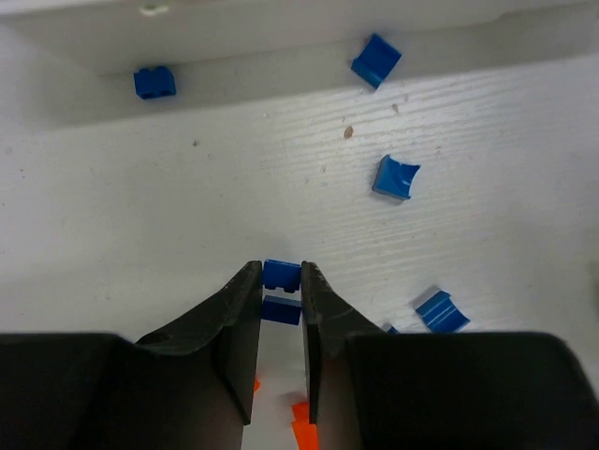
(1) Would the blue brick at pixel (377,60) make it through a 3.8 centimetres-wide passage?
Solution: Yes
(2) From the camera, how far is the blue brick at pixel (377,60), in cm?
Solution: 16.4 centimetres or so.
